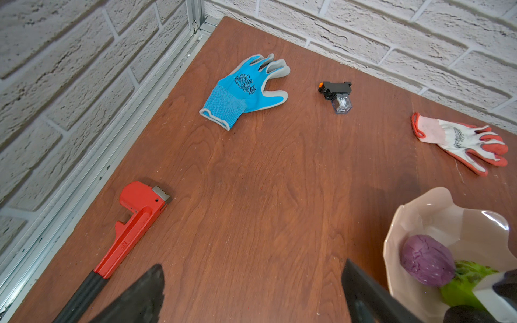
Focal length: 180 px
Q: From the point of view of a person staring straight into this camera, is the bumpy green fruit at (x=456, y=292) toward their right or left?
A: Left
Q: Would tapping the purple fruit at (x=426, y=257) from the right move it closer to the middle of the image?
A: Yes
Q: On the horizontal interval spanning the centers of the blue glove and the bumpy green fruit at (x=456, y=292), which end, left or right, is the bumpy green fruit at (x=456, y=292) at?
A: Right
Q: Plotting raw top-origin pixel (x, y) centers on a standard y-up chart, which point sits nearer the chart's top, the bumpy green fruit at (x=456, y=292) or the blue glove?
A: The bumpy green fruit
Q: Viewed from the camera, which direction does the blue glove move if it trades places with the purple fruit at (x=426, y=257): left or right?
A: Right
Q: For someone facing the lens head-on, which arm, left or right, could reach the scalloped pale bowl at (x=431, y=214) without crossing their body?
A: Left
